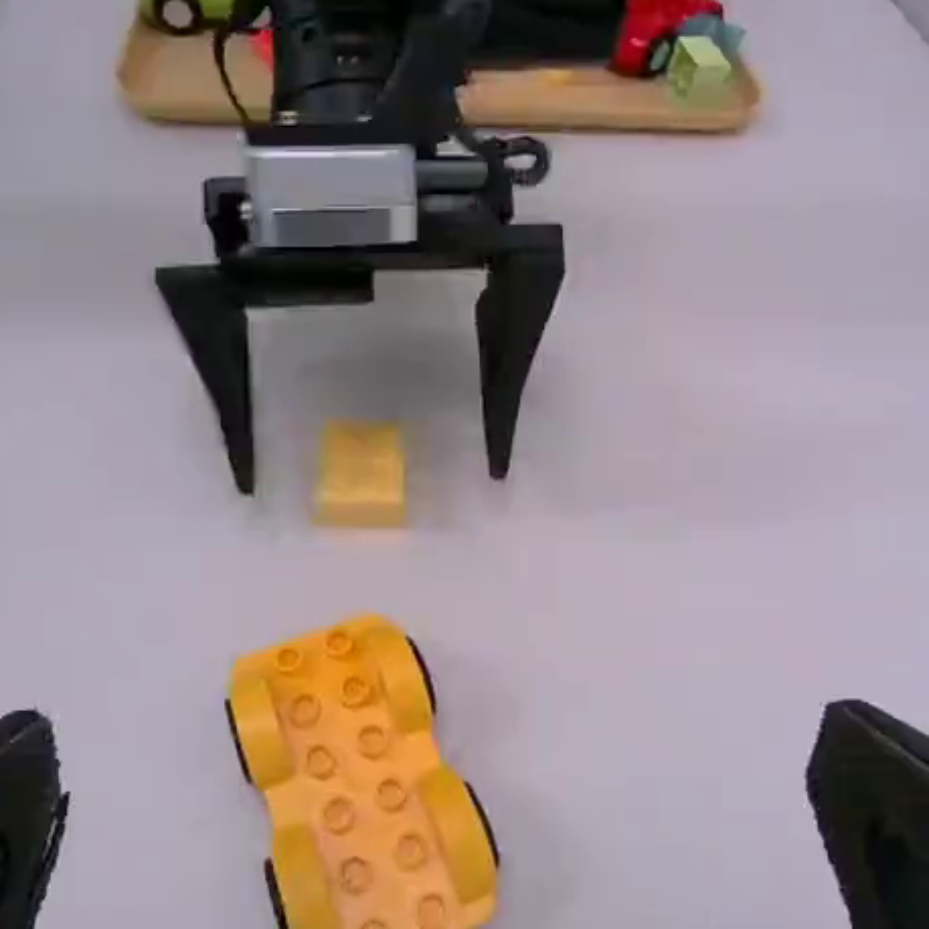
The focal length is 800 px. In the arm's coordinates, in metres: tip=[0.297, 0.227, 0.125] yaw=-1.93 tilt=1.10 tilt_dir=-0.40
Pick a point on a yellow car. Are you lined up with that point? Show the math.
Yellow car: at (383, 836)
Going straight down, the gripper lands at: (401, 916)
Gap right in the image ≈ -0.005 m
Gap up in the image ≈ 0.019 m
Image right, in the arm's axes = (cos(yaw), sin(yaw)) = (cos(-1.93), sin(-1.93)) = (-0.352, -0.936)
Image up, in the arm's axes = (-sin(yaw), cos(yaw)) = (0.936, -0.352)
Move = gap right × image right + gap up × image up = -0.005 × (-0.352, -0.936) + 0.019 × (0.936, -0.352) = (0.020, -0.002) m
New position = tip + move = (0.297, 0.227) + (0.020, -0.002) = (0.317, 0.225) m
Distance to move = √(0.020² + (-0.002)²) = 0.02010 m
Lined up (within 0.02 m)? 0.02010 ≥ 0.02, so no
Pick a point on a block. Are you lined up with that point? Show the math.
Block: at (361, 492)
Going straight down, the gripper lands at: (401, 916)
Gap right in the image ≈ -0.018 m
Gap up in the image ≈ 0.135 m
Image right, in the arm's axes = (cos(yaw), sin(yaw)) = (cos(-1.93), sin(-1.93)) = (-0.352, -0.936)
Image up, in the arm's axes = (-sin(yaw), cos(yaw)) = (0.936, -0.352)
Move = gap right × image right + gap up × image up = -0.018 × (-0.352, -0.936) + 0.135 × (0.936, -0.352) = (0.133, -0.031) m
New position = tip + move = (0.297, 0.227) + (0.133, -0.031) = (0.430, 0.196) m
Distance to move = √(0.133² + (-0.031)²) = 0.137 m
Lined up (within 0.02 m)? 0.137 ≥ 0.02, so no
